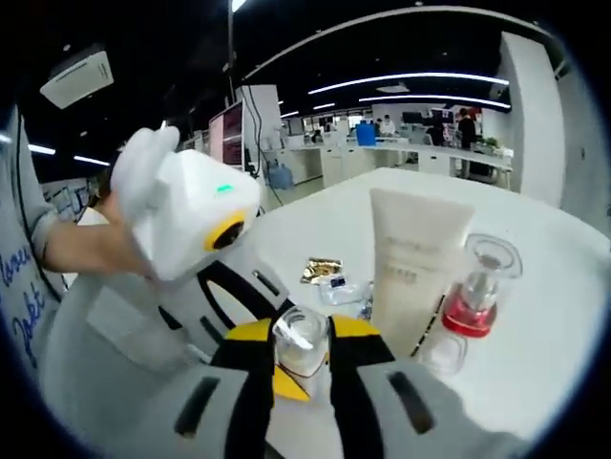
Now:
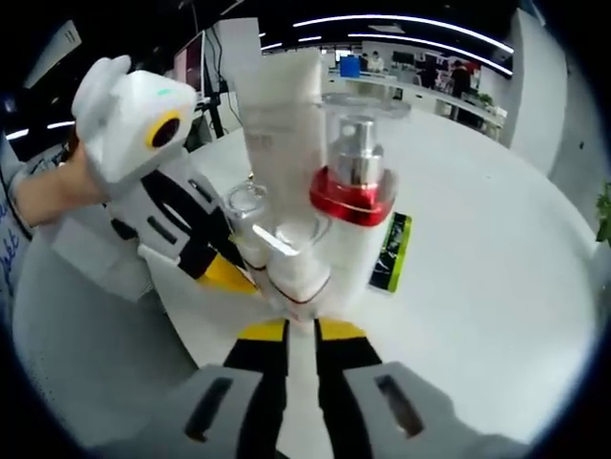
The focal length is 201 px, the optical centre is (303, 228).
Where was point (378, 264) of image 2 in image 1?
hidden
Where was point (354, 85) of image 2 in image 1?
[372, 154]
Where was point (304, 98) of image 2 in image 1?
[453, 248]
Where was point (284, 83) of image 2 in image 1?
[439, 232]
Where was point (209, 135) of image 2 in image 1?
hidden
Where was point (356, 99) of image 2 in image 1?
[486, 250]
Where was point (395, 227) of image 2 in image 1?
hidden
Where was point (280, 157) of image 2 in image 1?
[418, 289]
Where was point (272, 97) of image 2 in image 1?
[425, 241]
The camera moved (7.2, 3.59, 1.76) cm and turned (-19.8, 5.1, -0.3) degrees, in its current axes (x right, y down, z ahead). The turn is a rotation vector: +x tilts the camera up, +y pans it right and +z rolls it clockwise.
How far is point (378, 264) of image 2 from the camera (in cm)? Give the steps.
Match in image 1: hidden, so can't triangulate
Depth ≈ 19.8 cm
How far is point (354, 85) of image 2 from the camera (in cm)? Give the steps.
Match in image 1: (372, 154)
Lens distortion: too large to triangulate
Depth ≈ 207.5 cm
